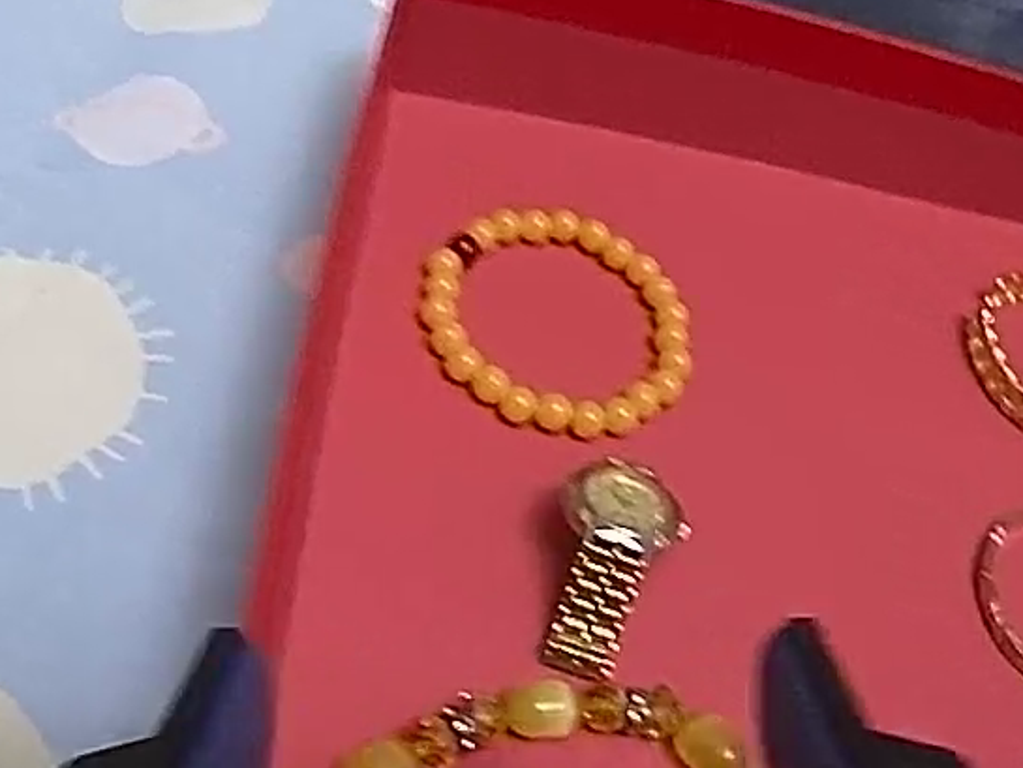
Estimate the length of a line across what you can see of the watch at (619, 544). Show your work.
Actual span ≈ 4.1 cm
Edges: (602, 681), (630, 463)
Span in pixels = √((630 - 602)² + (681 - 463)²) = 220 px
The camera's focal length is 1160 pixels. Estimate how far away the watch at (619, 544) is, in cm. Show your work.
Depth = focal length · actual span / span in pixels = 1160 · 4.1 / 220 = 21.6 cm
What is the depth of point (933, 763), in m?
0.091
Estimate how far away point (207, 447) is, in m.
0.217
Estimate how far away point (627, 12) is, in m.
0.283
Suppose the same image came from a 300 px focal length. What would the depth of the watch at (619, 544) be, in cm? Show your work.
Depth = focal length · actual span / span in pixels = 300 · 4.1 / 220 = 5.6 cm
